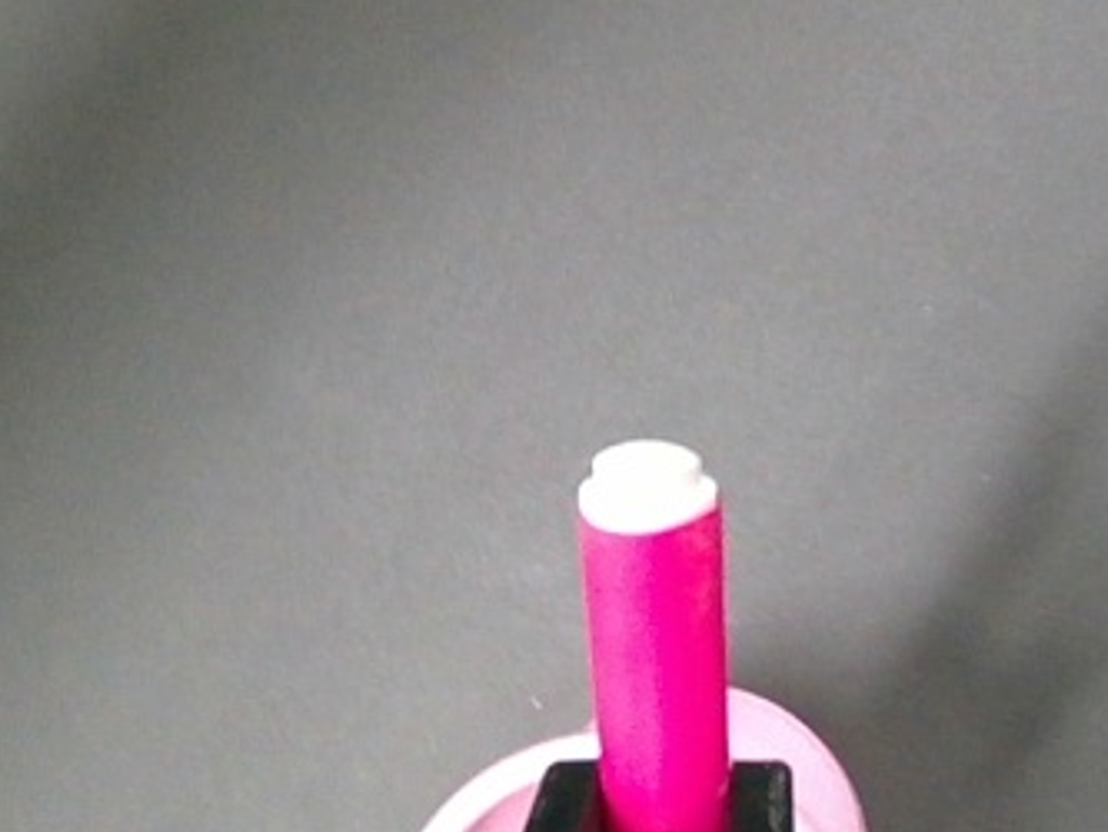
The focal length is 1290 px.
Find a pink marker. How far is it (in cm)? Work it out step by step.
Location: (650, 500)
Endpoints: (611, 817), (724, 813)
Size in pixels = √((724 − 611)² + (817 − 813)²) = 113 px
Actual size ≈ 1.3 cm
Distance from the camera = focal length × actual size / size in pixels = 1290 × 1.3 / 113 = 14.8 cm
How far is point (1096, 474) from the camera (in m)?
0.316
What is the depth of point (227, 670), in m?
0.335
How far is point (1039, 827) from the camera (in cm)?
31.0
